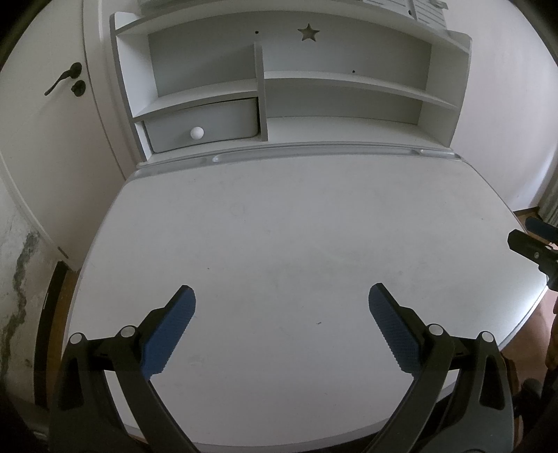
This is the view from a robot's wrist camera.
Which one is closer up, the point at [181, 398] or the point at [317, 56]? The point at [181, 398]
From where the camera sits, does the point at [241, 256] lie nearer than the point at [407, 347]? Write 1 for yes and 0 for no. 0
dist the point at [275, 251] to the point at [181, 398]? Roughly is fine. 18 centimetres
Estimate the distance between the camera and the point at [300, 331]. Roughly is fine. 17 centimetres
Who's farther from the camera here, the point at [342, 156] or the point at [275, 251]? The point at [342, 156]
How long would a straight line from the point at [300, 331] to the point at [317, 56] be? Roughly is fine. 56 centimetres
